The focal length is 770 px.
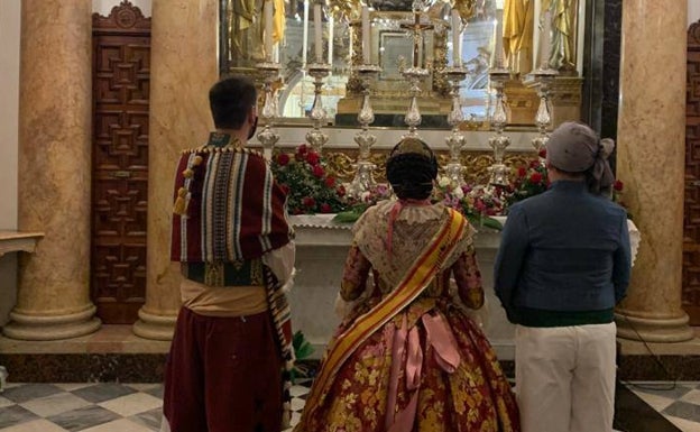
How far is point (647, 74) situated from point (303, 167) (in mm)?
2834

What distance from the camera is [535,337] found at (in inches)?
116

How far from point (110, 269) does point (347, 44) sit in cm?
305

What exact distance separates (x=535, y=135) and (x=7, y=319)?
4.70m

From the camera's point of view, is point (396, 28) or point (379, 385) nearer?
point (379, 385)

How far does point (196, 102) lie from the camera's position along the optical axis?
575 centimetres

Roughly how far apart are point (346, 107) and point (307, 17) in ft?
3.37

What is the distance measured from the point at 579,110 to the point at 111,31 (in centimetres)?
423

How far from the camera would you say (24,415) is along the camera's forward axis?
473 cm

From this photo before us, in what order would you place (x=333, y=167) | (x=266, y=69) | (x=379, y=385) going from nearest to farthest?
1. (x=379, y=385)
2. (x=266, y=69)
3. (x=333, y=167)

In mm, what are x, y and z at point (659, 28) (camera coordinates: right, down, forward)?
(2420, -1467, 5992)

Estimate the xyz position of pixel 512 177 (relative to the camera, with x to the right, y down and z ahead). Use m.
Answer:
(1.32, -0.31, 6.23)

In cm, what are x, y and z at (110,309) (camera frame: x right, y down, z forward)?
(-200, 78, 639)

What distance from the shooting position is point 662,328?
5.98m

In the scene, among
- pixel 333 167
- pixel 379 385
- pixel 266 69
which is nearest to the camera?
pixel 379 385

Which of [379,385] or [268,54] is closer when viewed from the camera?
[379,385]

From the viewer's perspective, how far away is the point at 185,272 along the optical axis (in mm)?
3068

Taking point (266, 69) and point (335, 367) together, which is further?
point (266, 69)

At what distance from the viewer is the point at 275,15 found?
7234mm

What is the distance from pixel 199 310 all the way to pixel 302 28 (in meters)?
4.93

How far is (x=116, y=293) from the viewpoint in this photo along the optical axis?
641 centimetres

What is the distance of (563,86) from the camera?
23.5 ft

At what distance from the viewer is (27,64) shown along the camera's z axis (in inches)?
224
